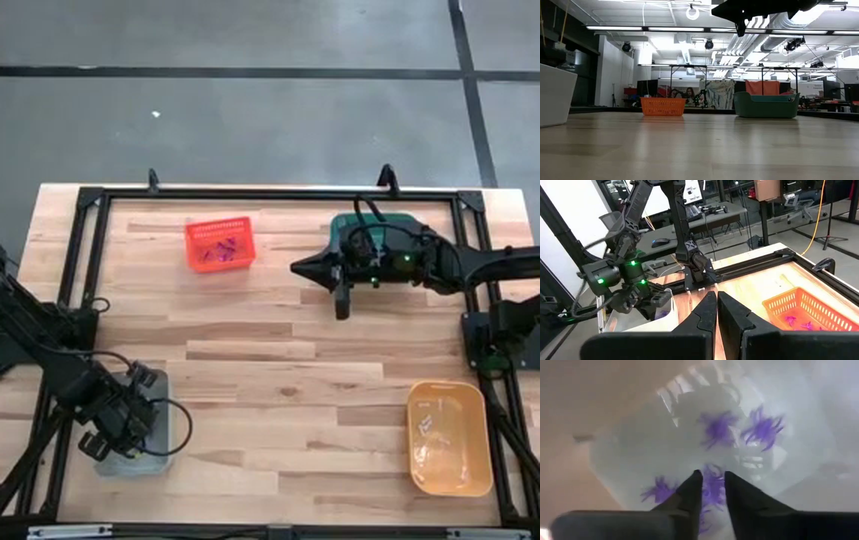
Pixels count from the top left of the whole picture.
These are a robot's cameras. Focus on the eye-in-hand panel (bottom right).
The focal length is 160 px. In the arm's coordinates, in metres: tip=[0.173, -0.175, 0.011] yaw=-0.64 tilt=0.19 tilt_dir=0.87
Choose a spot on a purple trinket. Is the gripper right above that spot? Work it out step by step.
Purple trinket: at (713, 474)
Where the gripper would land: (712, 468)
Gap right in the picture ≈ 0.001 m
Gap up in the picture ≈ -0.006 m
Picture right, in the arm's axes = (cos(yaw), sin(yaw)) = (cos(-0.64), sin(-0.64)) = (0.802, -0.597)
Picture up, in the arm's axes = (-sin(yaw), cos(yaw)) = (0.597, 0.802)
Move = gap right × picture right + gap up × picture up = 0.001 × (0.802, -0.597) + (-0.006) × (0.597, 0.802) = (-0.003, -0.005) m
Goal = tip + move = (0.173, -0.175) + (-0.003, -0.005) = (0.170, -0.180) m
Length of the move = √((-0.003)² + (-0.005)²) = 0.006 m
Lined up (within 0.02 m)? 0.006 < 0.02, so yes
